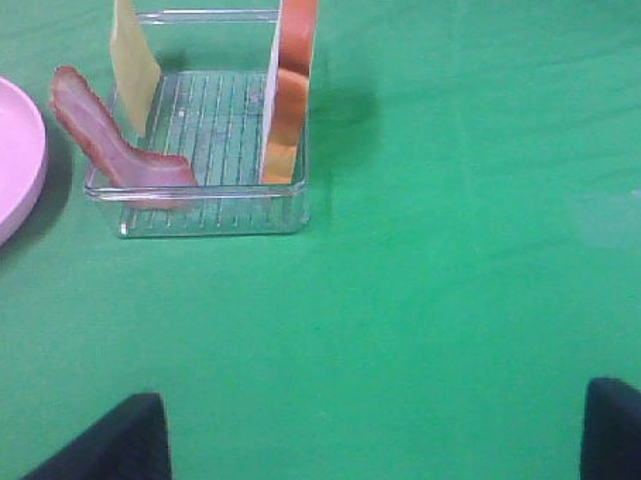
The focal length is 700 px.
How distant is the bacon strip seen at 130,167 from the gripper fingertips (centimeters)? Round it.
Approx. 39 cm.
